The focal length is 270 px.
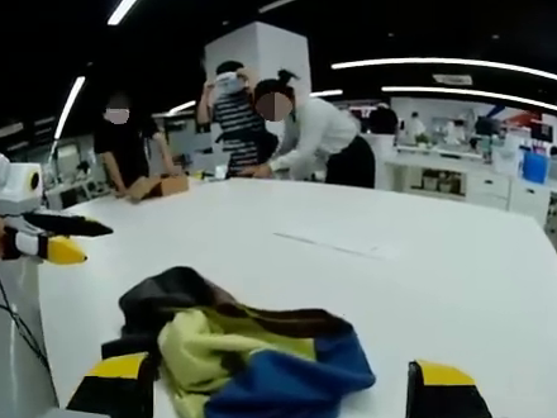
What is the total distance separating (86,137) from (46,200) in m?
1.691

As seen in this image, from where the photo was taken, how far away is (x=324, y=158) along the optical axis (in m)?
1.586

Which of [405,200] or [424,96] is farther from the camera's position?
[424,96]

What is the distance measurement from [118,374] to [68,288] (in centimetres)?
55.0

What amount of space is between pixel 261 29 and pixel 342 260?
9.860 ft

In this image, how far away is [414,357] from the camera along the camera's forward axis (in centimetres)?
24.9

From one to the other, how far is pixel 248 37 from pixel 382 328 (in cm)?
319.4

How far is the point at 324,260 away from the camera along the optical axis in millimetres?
518

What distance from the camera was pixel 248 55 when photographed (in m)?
2.705

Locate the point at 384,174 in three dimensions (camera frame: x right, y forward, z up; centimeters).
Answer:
(96.2, 231.4, 33.2)

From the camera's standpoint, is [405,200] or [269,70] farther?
[269,70]

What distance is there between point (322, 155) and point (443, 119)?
16.778ft

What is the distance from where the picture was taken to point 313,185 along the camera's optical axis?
1238 mm

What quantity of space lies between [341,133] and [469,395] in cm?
155.0

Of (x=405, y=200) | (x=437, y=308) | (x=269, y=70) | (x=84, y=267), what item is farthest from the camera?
(x=269, y=70)

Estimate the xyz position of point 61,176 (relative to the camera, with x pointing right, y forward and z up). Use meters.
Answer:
(-4.519, 4.249, 0.821)

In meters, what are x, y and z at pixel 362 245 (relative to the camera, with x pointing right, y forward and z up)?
(0.187, 0.572, -0.078)

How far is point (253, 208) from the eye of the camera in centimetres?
91.6

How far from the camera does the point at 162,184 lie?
127.7cm

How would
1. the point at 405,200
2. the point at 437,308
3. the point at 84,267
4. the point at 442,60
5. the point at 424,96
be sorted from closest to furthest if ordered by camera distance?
the point at 437,308 → the point at 84,267 → the point at 405,200 → the point at 442,60 → the point at 424,96

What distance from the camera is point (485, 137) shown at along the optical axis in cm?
399.0

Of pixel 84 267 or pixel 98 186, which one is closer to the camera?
pixel 84 267

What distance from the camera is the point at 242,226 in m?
0.750
